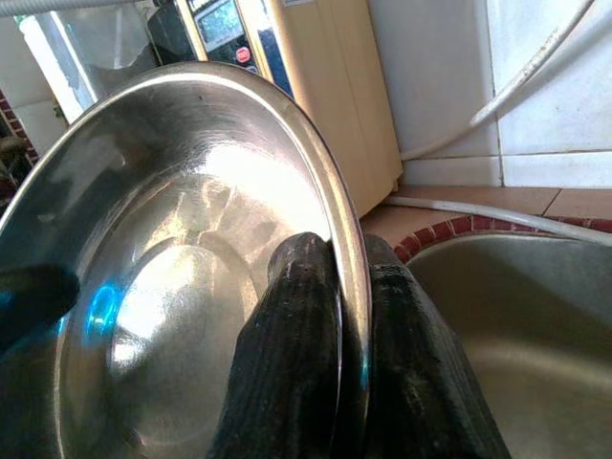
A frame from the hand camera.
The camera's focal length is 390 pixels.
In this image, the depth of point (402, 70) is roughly 44 cm.
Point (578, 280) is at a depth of 32 cm.
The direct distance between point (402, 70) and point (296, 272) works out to 43 cm.
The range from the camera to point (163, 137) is 15 cm.
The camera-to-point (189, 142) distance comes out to 15 cm.
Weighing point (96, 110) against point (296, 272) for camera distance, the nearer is point (296, 272).
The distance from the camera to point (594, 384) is 33 cm.
